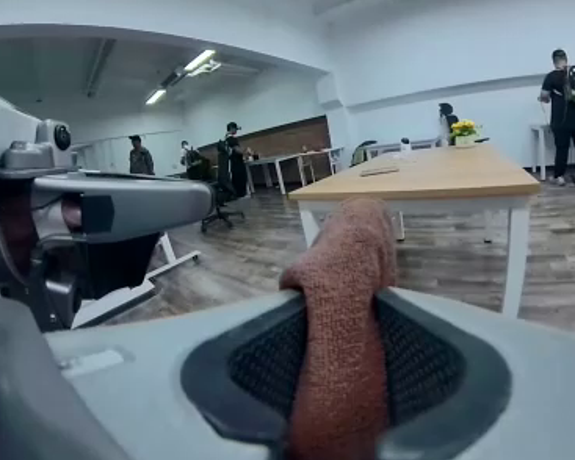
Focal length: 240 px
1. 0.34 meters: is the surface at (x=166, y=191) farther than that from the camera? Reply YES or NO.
NO
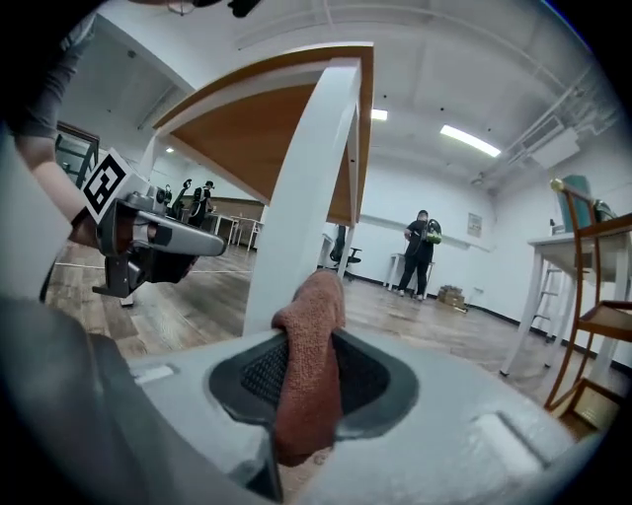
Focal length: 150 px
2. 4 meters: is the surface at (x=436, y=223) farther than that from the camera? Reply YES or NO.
NO
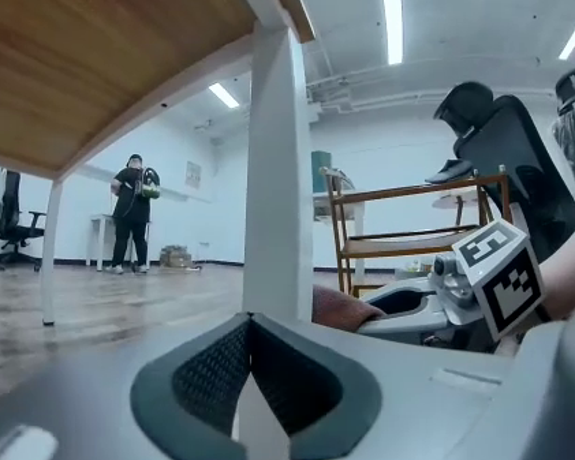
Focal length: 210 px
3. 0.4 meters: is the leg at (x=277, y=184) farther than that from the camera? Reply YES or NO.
NO
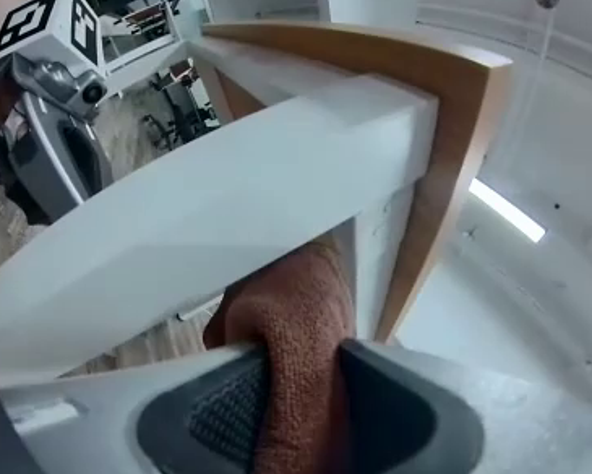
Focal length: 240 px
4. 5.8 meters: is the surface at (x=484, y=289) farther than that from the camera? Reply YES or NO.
NO
